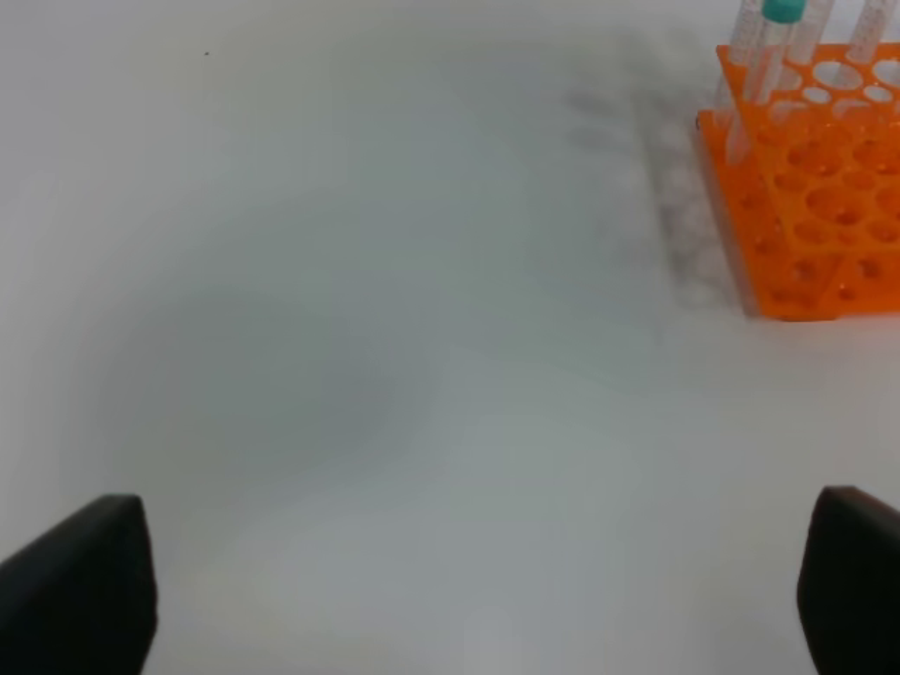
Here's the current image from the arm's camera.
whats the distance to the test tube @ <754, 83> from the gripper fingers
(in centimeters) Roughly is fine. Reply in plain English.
Straight-line range from the fingertips to the test tube @ <754, 83>: 38 centimeters.
